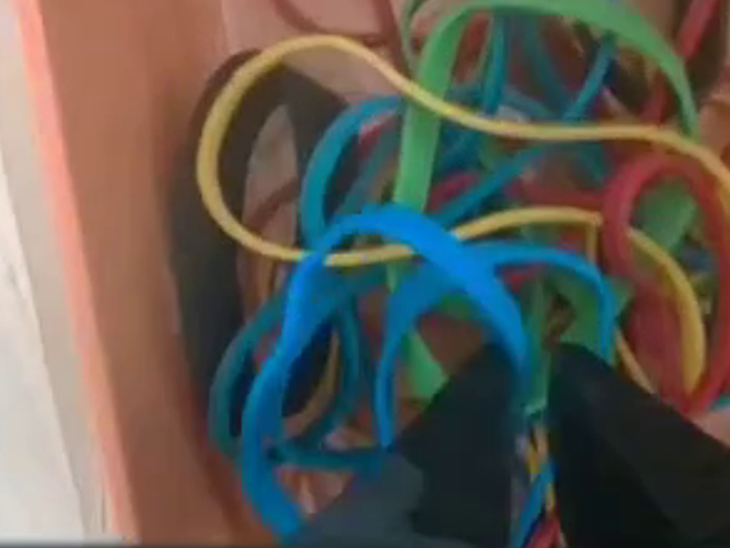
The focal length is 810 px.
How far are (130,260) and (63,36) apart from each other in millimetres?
30

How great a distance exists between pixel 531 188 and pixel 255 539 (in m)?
0.073

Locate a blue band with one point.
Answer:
[427, 242]

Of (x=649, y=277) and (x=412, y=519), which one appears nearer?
(x=412, y=519)

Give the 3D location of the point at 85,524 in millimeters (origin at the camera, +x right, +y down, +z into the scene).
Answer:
(-52, 47, 158)

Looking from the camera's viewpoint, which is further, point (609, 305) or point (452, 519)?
point (609, 305)

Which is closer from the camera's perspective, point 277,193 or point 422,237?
point 422,237

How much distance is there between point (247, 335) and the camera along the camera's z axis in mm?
125

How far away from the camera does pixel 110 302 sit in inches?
4.20

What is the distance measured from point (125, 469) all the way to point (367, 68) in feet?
0.244

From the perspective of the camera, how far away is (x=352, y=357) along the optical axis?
12.7 centimetres

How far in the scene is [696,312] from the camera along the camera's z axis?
119mm

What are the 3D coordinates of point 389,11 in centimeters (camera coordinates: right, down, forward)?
(0.5, -4.7, 14.3)

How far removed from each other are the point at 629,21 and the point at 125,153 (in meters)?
0.074

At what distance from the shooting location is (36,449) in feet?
0.515

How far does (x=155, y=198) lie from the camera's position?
0.123 metres

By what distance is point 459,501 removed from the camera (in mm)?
65

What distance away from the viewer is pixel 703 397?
0.399ft
